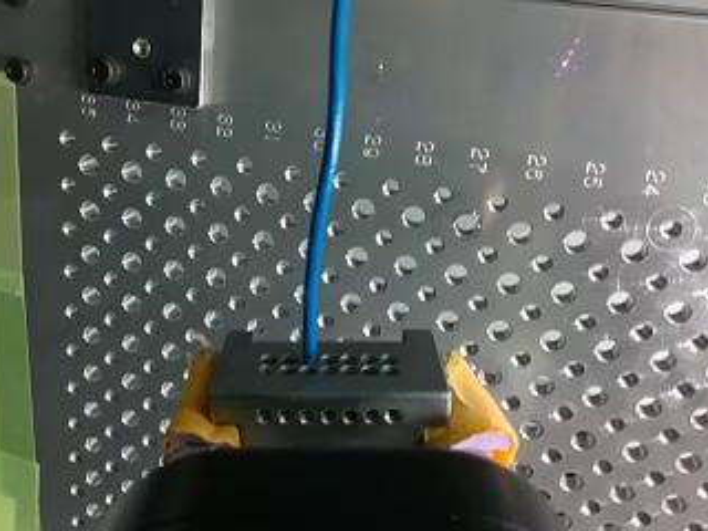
Camera-to-spot at pixel x=693, y=262 range in centimeters? Leave out the unit.

25

Quick one: depth of the perforated table at x=565, y=332 in centimeters? Leave out the unit.

26

What's the camera's distance to the dark bolted plate at x=140, y=43 in centimeters? Leave out the unit.

26

what's the real distance the perforated table at x=565, y=332 to the spot at pixel x=693, y=262
In centimeters, please. Leave out the unit.

5

What's the spatial distance between the spot at pixel x=268, y=133 and the spot at pixel x=213, y=417 in centimeters? Leave out the unit.

17

